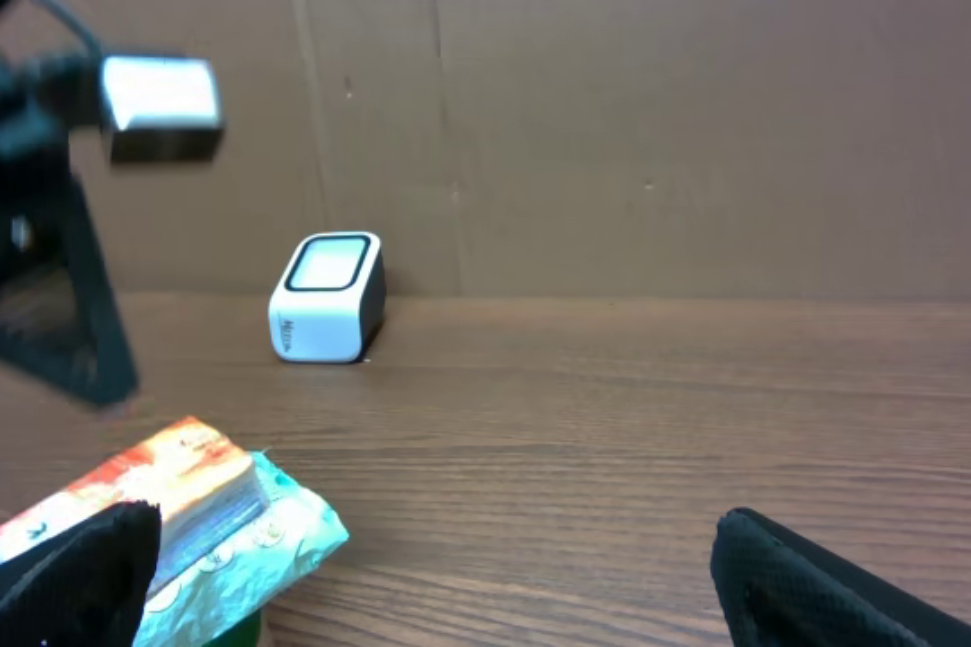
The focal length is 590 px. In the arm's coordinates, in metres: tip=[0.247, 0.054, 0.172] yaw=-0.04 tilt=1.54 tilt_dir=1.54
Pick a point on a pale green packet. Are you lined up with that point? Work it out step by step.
Pale green packet: at (281, 547)
Spot straight below the gripper: below the picture
Gap right in the picture ≈ -0.062 m
Gap up in the picture ≈ 0.077 m
Picture right, in the arm's axes = (cos(yaw), sin(yaw)) = (cos(-0.04), sin(-0.04)) = (0.999, -0.040)
Picture up, in the arm's axes = (-sin(yaw), cos(yaw)) = (0.040, 0.999)
Move = gap right * picture right + gap up * picture up = -0.062 * (0.999, -0.040) + 0.077 * (0.040, 0.999) = (-0.059, 0.079) m
New position = tip + move = (0.247, 0.054) + (-0.059, 0.079) = (0.188, 0.133) m
Length of the move = sqrt((-0.059)^2 + 0.079^2) = 0.099 m
Lined up (within 0.02 m)? 0.099 >= 0.02, so no
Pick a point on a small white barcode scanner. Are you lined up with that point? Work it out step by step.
Small white barcode scanner: at (328, 299)
Spot straight below the gripper: below the picture
Gap right in the picture ≈ -0.114 m
Gap up in the picture ≈ 0.406 m
Picture right, in the arm's axes = (cos(yaw), sin(yaw)) = (cos(-0.04), sin(-0.04)) = (0.999, -0.040)
Picture up, in the arm's axes = (-sin(yaw), cos(yaw)) = (0.040, 0.999)
Move = gap right * picture right + gap up * picture up = -0.114 * (0.999, -0.040) + 0.406 * (0.040, 0.999) = (-0.098, 0.410) m
New position = tip + move = (0.247, 0.054) + (-0.098, 0.410) = (0.149, 0.464) m
Length of the move = sqrt((-0.098)^2 + 0.410^2) = 0.422 m
Lined up (within 0.02 m)? 0.422 >= 0.02, so no
